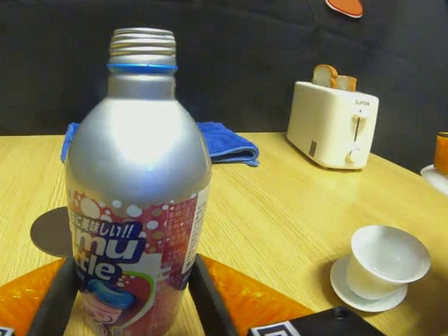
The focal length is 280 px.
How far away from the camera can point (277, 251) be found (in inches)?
10.51

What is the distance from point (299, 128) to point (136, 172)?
0.572 m

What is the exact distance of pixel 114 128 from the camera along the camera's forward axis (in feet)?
0.284

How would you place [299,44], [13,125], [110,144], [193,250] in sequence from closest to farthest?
[110,144]
[193,250]
[13,125]
[299,44]

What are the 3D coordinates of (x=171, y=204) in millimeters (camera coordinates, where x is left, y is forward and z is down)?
(18, 95, 15)

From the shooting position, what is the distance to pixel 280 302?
106mm

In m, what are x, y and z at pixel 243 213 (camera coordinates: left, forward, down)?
(-0.024, 0.324, 0.060)

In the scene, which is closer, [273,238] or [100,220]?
[100,220]

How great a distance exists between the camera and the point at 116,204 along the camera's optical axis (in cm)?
8.7

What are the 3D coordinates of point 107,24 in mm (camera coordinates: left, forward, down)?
(187, 397, -291)

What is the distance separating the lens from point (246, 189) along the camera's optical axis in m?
0.386

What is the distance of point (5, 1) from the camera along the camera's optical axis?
28.3 centimetres

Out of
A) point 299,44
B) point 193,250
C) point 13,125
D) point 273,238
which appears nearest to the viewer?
point 193,250

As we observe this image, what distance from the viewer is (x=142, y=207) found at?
3.52 inches

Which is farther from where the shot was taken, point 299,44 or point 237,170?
point 299,44

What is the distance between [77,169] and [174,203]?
37mm

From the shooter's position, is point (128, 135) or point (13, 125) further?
point (13, 125)

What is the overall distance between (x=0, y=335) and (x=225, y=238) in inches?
9.26

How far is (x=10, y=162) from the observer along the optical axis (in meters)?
0.333

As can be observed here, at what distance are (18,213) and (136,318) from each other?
0.718ft

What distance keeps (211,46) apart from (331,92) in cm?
25.6

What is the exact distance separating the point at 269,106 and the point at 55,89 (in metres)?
0.479

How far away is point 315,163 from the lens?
0.545m
